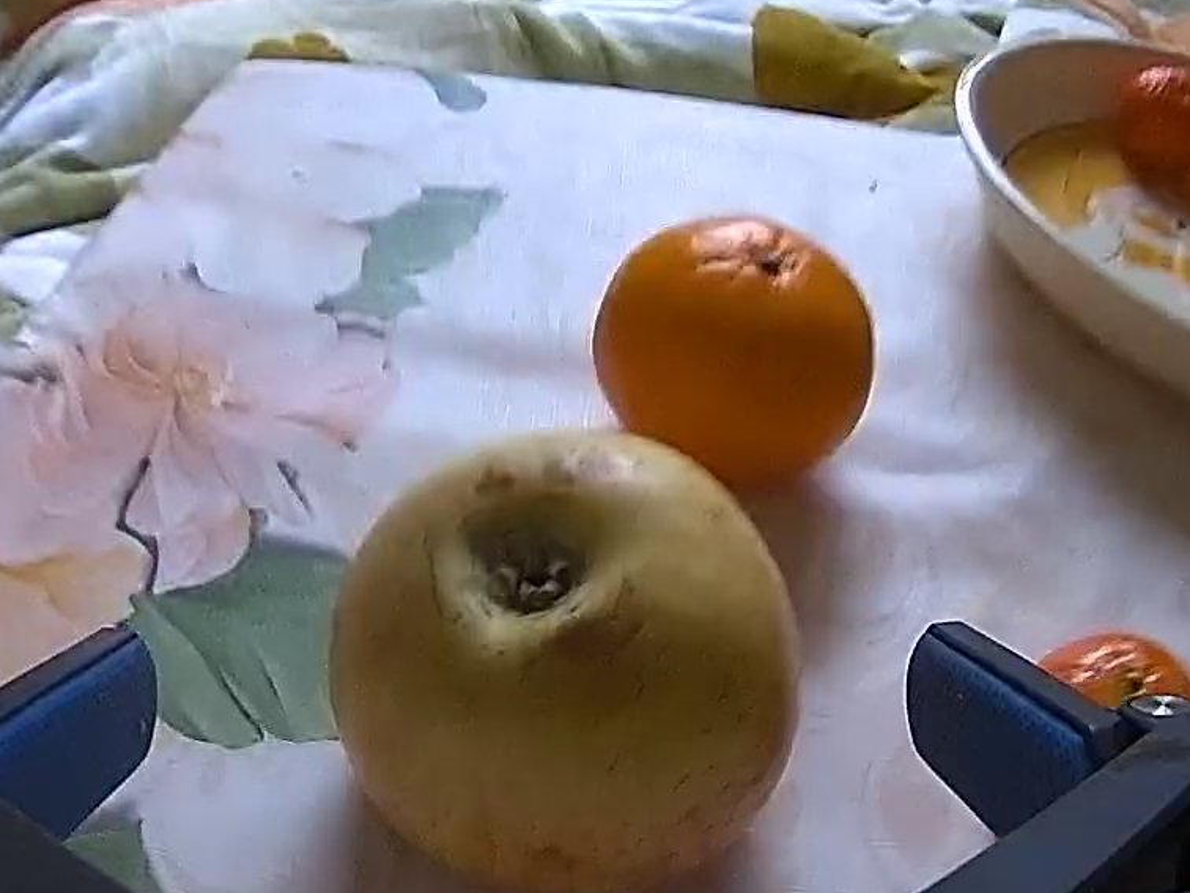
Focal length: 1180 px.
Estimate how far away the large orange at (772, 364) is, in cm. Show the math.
Actual span ≈ 5.7 cm
Opposite edges: (614, 274), (861, 415)
Span in pixels = √((861 − 614)² + (415 − 274)²) = 284 px
Depth = focal length × actual span ÷ span in pixels = 1180 × 5.7 ÷ 284 = 23.7 cm
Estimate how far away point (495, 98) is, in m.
0.37
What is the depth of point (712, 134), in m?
0.36
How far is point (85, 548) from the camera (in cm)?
22.0
